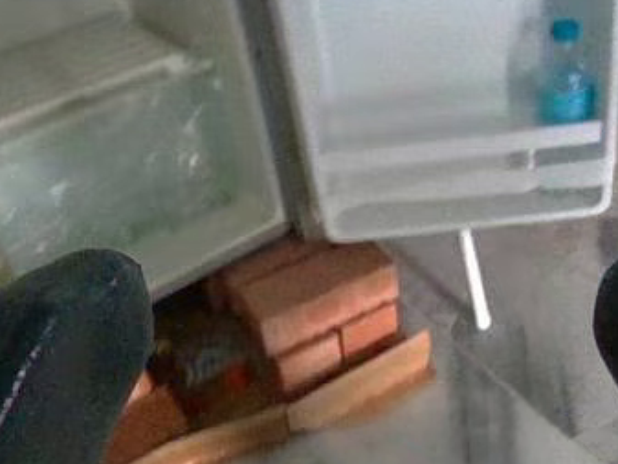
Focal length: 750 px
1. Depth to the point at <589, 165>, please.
82.6 cm
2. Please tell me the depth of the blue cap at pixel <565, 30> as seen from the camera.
78.4 cm
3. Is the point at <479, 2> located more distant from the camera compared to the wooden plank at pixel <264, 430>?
no
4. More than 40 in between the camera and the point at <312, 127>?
no
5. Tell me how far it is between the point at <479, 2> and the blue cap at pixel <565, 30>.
9.6 cm
